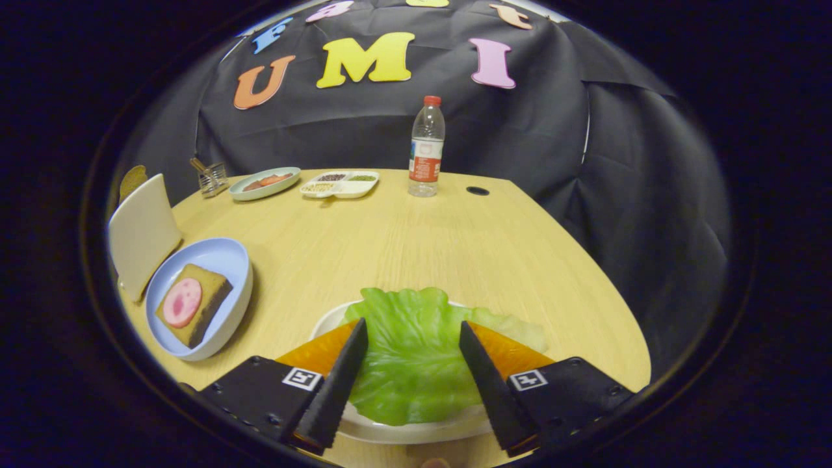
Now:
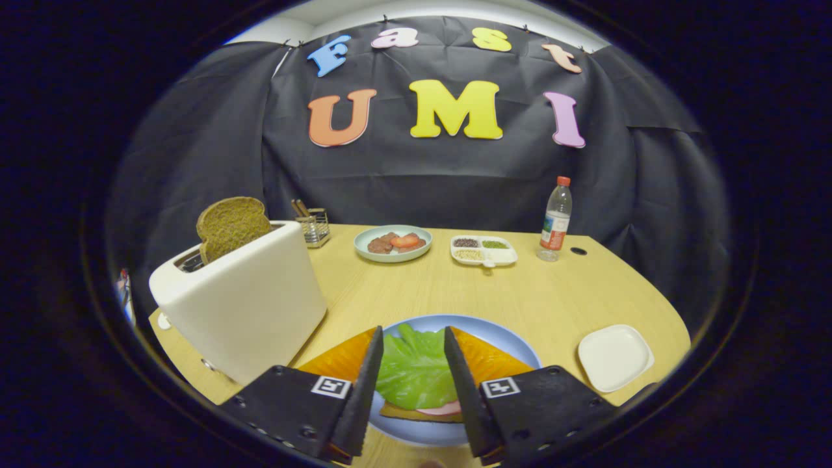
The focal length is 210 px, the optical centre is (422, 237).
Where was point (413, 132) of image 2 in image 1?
[319, 84]
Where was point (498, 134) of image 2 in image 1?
[405, 76]
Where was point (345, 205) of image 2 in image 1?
[255, 157]
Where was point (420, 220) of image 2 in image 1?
[316, 163]
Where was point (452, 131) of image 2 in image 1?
[357, 78]
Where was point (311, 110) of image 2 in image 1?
[240, 81]
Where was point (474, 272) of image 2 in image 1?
[313, 204]
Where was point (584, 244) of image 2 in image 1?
[488, 184]
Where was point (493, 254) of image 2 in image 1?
[347, 186]
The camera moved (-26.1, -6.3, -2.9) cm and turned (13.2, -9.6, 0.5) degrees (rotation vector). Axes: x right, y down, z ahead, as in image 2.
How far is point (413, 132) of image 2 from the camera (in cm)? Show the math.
In image 1: (319, 84)
Lens distortion: too large to triangulate
Estimated depth ≈ 70.1 cm
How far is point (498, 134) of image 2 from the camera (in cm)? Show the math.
In image 1: (405, 76)
Lens distortion: too large to triangulate
Estimated depth ≈ 66.5 cm
